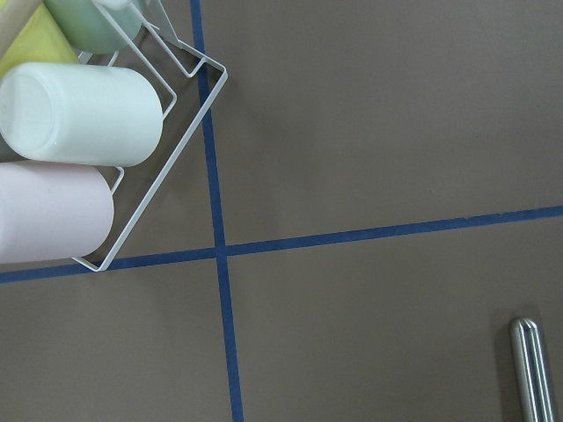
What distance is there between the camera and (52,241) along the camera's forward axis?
0.26 meters

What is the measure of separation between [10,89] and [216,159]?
0.18 metres

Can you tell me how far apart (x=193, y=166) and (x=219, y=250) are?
0.277ft

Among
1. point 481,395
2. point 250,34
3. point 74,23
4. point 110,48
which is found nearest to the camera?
point 74,23

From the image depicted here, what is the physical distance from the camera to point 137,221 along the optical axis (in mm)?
390

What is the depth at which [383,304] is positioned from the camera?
1.244 feet

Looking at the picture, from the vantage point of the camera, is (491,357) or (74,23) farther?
(491,357)

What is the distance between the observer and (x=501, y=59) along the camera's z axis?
40.3 centimetres

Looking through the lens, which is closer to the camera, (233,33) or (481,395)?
(481,395)

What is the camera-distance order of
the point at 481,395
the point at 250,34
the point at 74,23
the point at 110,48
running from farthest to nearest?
the point at 250,34
the point at 481,395
the point at 110,48
the point at 74,23

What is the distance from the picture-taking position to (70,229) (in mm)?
267

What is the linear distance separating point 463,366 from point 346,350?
0.11m

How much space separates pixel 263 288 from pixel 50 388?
216mm

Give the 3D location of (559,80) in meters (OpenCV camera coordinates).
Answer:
(0.272, -0.131, 0.400)

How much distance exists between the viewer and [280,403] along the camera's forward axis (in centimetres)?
37.1

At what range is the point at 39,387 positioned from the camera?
375mm

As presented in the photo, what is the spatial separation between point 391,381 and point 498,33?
35.3cm

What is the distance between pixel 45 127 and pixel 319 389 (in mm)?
303

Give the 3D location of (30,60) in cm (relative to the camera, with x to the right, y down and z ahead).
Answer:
(-15.8, -9.6, 25.6)

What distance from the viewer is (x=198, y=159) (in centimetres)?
39.6

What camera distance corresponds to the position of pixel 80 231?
0.28m

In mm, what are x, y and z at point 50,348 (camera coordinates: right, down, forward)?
(-214, 125, 378)
